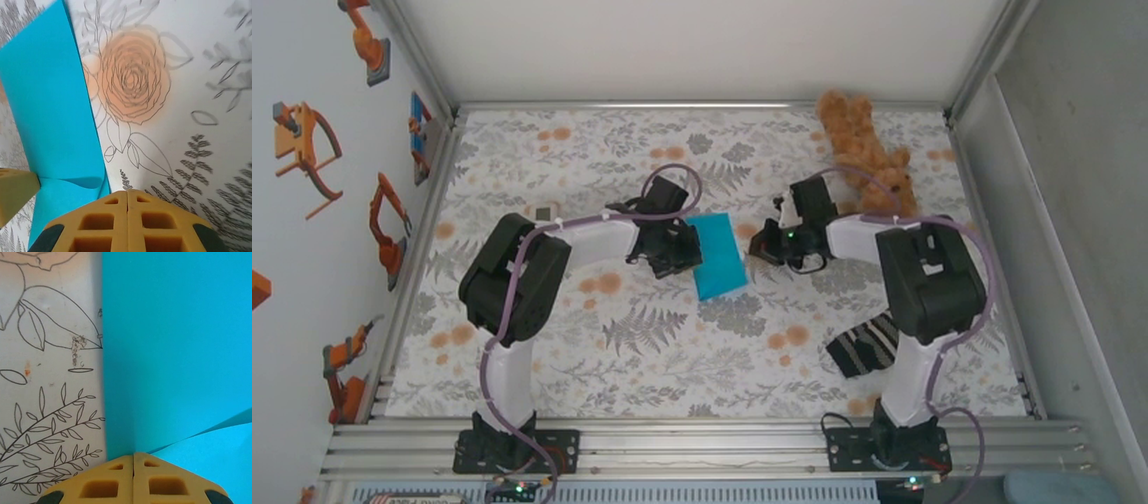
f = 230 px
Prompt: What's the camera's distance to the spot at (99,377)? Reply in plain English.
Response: The range from the camera to the spot at (99,377) is 7.5 cm.

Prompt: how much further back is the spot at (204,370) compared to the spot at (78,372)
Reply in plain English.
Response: Compared with the spot at (78,372), the spot at (204,370) is farther from the lens by 2.6 cm.

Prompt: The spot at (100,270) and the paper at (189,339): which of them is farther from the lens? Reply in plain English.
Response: Of the spot at (100,270) and the paper at (189,339), the one farther from the camera is the paper at (189,339).

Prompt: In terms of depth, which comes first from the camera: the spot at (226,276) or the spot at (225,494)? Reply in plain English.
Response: Comparing the spot at (226,276) with the spot at (225,494), the nearer to the camera is the spot at (225,494).

